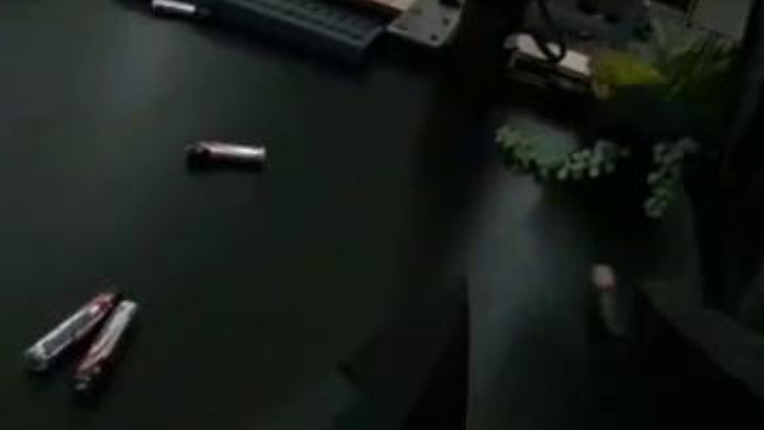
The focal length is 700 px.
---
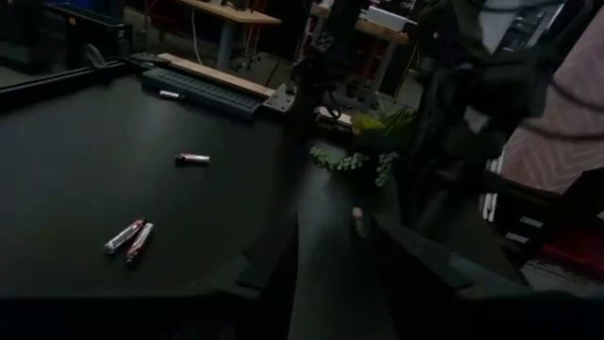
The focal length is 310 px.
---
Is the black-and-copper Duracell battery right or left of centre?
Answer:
left
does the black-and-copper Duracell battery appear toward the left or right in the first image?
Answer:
left
